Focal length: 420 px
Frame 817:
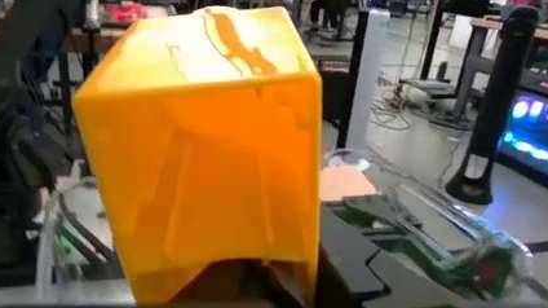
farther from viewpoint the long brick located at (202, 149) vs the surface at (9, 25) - the surface at (9, 25)
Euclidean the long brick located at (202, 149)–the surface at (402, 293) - 0.04 m
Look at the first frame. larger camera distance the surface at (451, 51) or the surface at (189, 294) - the surface at (451, 51)
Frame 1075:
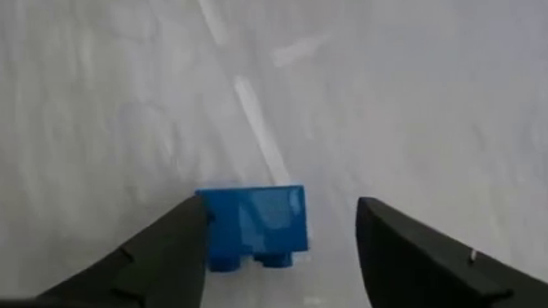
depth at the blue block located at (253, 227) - 0.12 m
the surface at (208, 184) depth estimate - 0.16 m
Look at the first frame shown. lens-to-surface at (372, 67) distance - 2.30 m
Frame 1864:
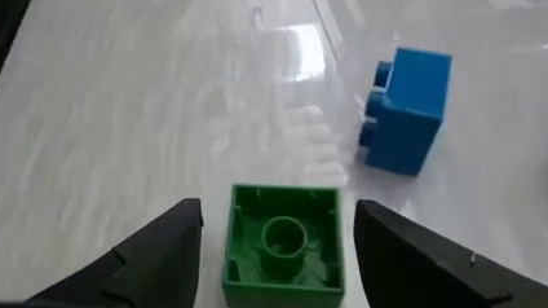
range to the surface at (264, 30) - 0.23 m
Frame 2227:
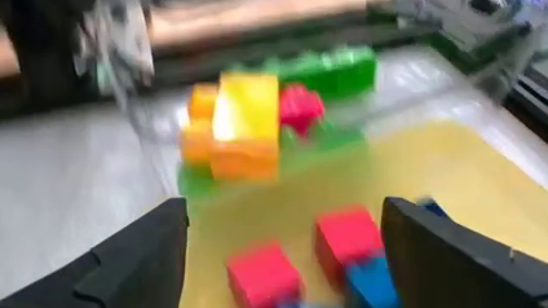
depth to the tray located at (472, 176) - 0.31 m
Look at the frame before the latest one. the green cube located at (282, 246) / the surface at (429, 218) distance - 0.06 m
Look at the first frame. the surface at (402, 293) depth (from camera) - 0.06 m
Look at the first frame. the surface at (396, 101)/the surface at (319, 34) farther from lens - the surface at (319, 34)
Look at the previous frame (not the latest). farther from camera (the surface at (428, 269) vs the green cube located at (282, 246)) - the green cube located at (282, 246)
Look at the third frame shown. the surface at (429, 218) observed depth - 0.15 m
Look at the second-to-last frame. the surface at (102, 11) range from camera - 0.25 m
